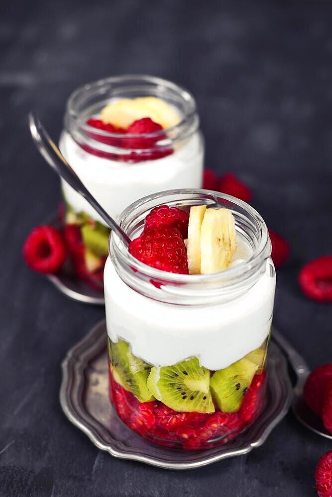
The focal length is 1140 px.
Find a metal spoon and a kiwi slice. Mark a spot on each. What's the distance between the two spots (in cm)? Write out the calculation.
Metal spoon: at (67, 172), depth ~ 47.9 cm
Kiwi slice: at (182, 386), depth ~ 45.7 cm
Difference across the image ~ 10.0 cm
Depth difference = 47.9 - 45.7 = 2.2 cm
Total distance = sqrt(difference across the image**2 + depth difference**2) = sqrt(10.0**2 + 2.2**2) = 10.2 cm
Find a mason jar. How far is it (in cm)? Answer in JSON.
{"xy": [189, 332], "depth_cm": 44.6}
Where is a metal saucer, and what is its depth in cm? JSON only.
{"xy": [129, 443], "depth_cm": 48.9}
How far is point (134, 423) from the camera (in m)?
0.49
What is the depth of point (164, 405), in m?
0.47
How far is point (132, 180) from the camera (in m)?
0.54
